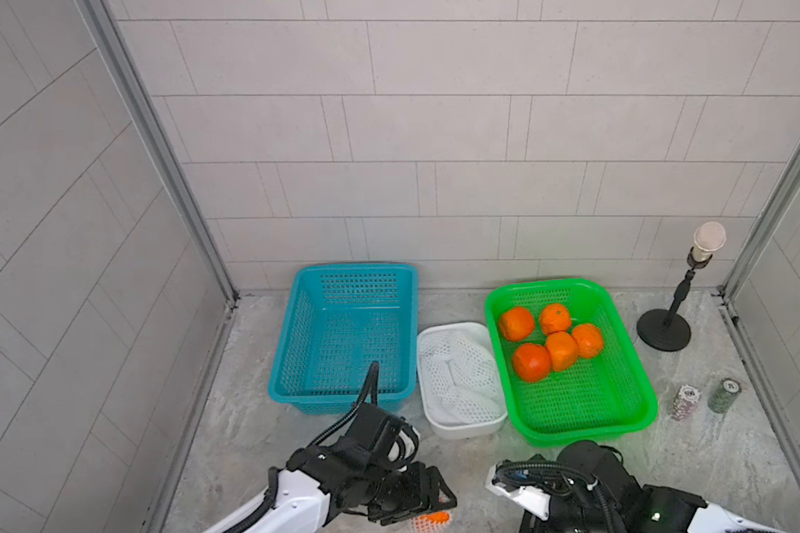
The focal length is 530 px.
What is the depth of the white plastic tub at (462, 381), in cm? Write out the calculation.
Endpoints: (455, 323), (468, 439)
Physical size ~ 22.3 cm
Size in the image = sqrt((468 - 455)**2 + (439 - 323)**2) = 117 px
Distance = focal length * physical size / size in the image = 530 * 22.3 / 117 = 101.0 cm
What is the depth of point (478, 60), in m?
0.872
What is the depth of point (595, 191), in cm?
106.9
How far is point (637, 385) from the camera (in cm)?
96.0
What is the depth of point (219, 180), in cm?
104.4
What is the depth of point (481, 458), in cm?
96.0
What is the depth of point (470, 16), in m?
0.819
